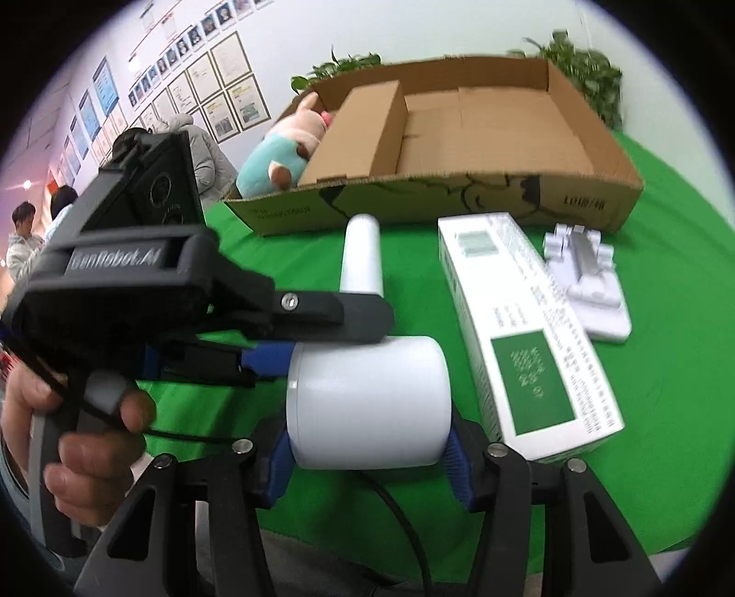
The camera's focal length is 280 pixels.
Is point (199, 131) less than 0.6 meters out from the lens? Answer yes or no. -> no
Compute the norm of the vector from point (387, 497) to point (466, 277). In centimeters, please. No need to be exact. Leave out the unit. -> 14
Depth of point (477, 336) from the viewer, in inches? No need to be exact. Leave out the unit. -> 5
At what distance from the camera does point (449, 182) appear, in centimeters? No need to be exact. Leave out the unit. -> 22
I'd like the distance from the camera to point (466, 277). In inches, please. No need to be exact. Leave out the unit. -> 7
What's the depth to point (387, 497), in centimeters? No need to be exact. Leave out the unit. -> 13
